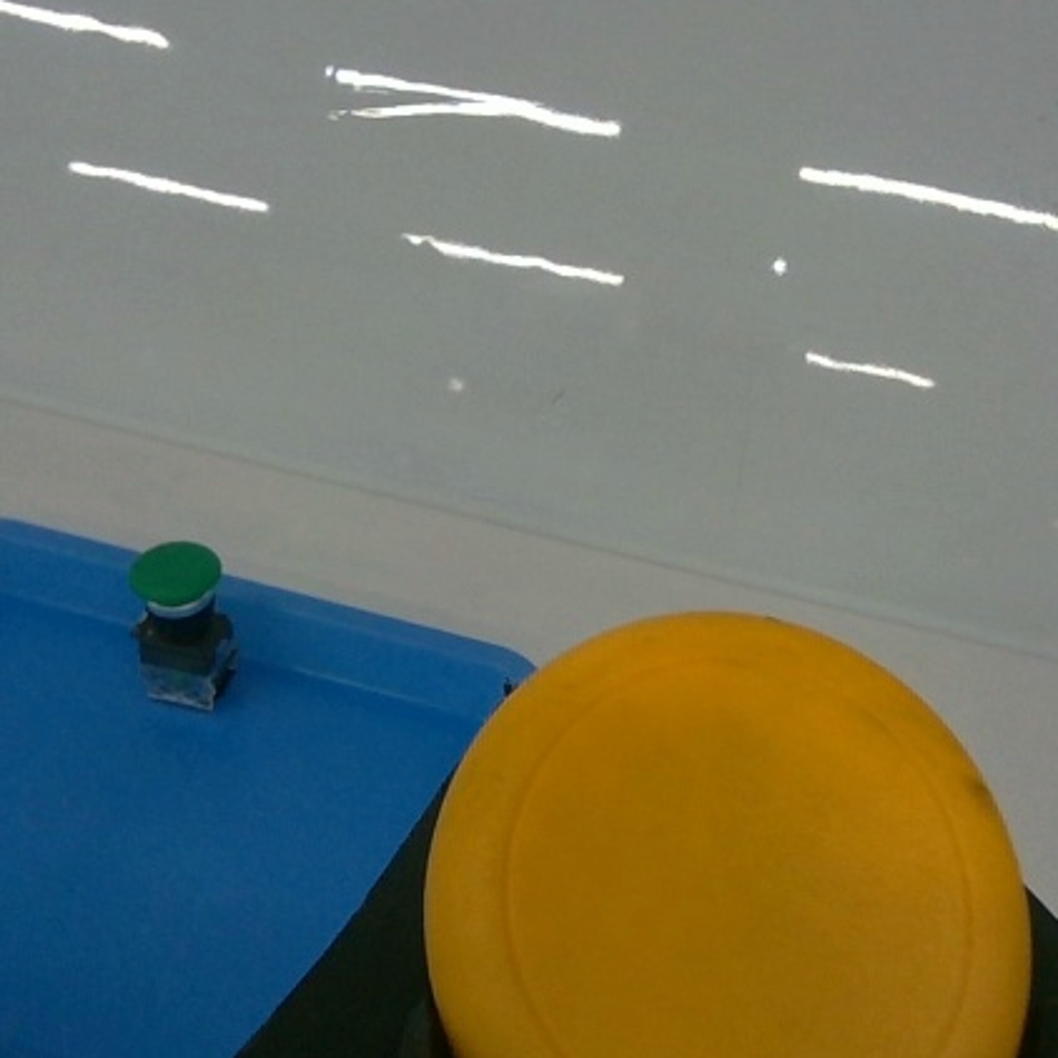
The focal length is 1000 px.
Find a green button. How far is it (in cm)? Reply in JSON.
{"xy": [179, 572], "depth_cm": 43.1}
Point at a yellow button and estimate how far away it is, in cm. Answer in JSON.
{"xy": [720, 863], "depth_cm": 6.7}
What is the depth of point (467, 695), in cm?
48.1
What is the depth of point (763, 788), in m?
0.069
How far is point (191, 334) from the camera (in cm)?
63.2
